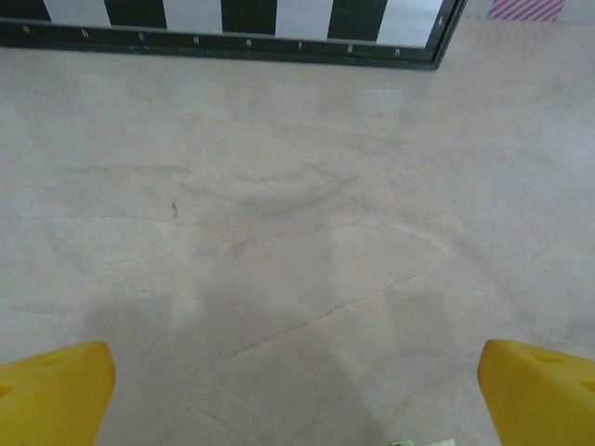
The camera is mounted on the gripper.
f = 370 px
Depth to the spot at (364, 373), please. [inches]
I'd estimate 5.7 in.
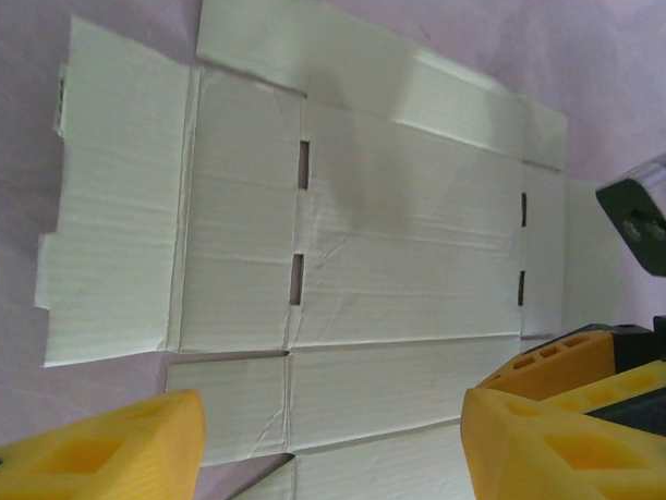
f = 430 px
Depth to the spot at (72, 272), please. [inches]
I'd estimate 5.0 in.
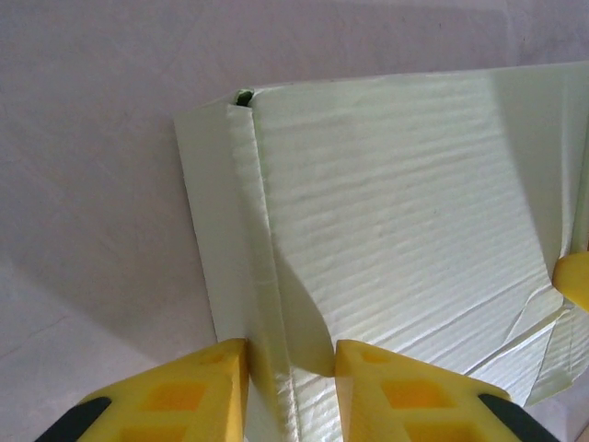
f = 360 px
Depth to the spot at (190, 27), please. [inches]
I'd estimate 3.9 in.
